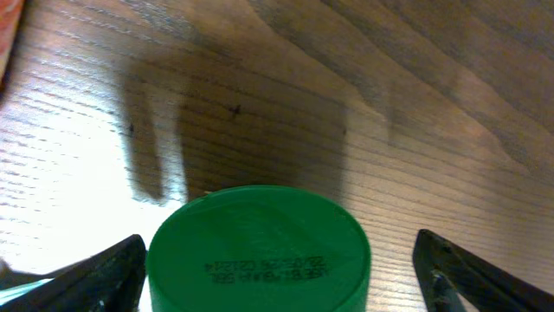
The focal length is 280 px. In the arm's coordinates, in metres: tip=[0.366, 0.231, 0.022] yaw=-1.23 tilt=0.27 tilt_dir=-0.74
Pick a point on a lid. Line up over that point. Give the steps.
Lid: pixel (260, 248)
Going straight down, the gripper lands at: (257, 213)
Error right in the image ≈ -0.006 m
Error up in the image ≈ 0.012 m, after correcting for the viewing angle (in raw pixels, the point is below the landing spot)
Image right, in the arm's axes = (cos(yaw), sin(yaw)) = (cos(-1.23), sin(-1.23)) = (0.334, -0.942)
Image up, in the arm's axes = (-sin(yaw), cos(yaw)) = (0.942, 0.334)
Move = error right * image right + error up * image up = -0.006 * (0.334, -0.942) + 0.012 * (0.942, 0.334) = (0.009, 0.010) m
New position = tip + move = (0.366, 0.231) + (0.009, 0.010) = (0.375, 0.241) m
Distance to move = sqrt(0.009^2 + 0.010^2) = 0.013 m
Lined up before moving (within 0.02 m)? 0.013 < 0.02, so yes
